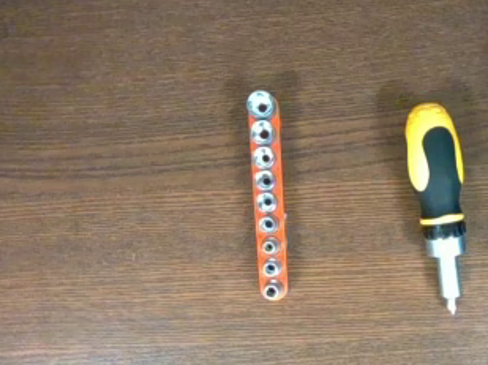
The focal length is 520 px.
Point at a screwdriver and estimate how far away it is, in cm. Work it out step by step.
Position in the image: (433, 141)
Opposite edges: (432, 103), (442, 295)
Apparent span = sqrt((442 - 432)^2 + (295 - 103)^2) = 192 px
Actual span ≈ 10.9 cm
Distance from the camera = focal length * actual span / apparent span = 520 * 10.9 / 192 = 29.5 cm
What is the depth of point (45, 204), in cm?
31.8
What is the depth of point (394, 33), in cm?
30.8
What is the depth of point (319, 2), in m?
0.310
